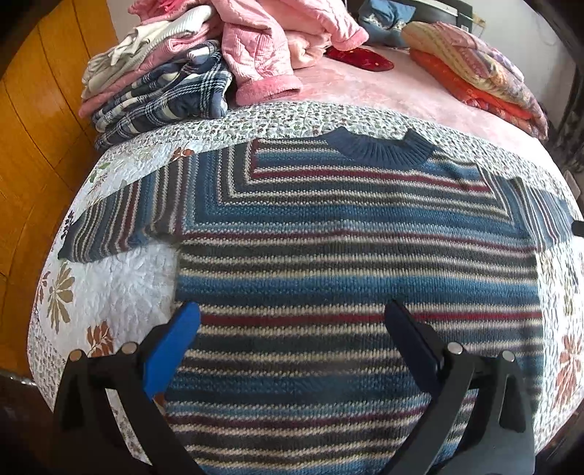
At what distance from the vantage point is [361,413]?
15.1cm

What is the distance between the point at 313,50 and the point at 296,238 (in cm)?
69.2

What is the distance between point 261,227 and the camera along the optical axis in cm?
25.7

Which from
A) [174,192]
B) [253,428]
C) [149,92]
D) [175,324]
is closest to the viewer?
[175,324]

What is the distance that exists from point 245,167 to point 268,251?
145 millimetres

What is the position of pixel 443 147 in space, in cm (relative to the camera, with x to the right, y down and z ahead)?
(29.5, -18.1, 33.8)

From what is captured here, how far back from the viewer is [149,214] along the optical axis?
0.926 feet

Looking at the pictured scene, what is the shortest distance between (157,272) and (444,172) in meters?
0.44

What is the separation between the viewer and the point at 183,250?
0.24 meters

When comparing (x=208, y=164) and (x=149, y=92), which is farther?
(x=149, y=92)

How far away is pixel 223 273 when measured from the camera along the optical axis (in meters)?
0.23

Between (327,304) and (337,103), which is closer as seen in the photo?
(327,304)

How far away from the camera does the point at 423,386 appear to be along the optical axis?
6.4 centimetres

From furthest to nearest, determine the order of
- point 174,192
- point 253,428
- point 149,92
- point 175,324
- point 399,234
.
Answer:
point 149,92
point 174,192
point 399,234
point 253,428
point 175,324

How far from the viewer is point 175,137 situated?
15.01 inches

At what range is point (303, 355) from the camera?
0.18m

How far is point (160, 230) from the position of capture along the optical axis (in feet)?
0.78

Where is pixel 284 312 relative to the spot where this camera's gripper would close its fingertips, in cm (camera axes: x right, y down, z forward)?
(-0.7, 3.3, 7.4)

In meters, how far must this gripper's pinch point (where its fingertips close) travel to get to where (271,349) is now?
0.09

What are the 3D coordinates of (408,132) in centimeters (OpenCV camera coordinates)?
(19.7, -18.4, 31.4)

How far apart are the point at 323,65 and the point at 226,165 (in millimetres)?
573

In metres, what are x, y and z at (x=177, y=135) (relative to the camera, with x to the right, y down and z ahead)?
(-0.237, -0.216, 0.382)

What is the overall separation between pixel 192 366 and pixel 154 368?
0.15 meters

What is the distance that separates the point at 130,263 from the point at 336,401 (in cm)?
30.0

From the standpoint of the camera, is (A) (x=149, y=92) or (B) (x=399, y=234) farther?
(A) (x=149, y=92)

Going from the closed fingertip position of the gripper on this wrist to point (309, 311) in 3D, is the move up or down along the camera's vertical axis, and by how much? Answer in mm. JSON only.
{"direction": "down", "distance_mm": 32}

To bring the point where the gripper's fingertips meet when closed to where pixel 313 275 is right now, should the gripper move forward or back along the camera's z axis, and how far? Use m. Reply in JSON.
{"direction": "forward", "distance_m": 0.090}
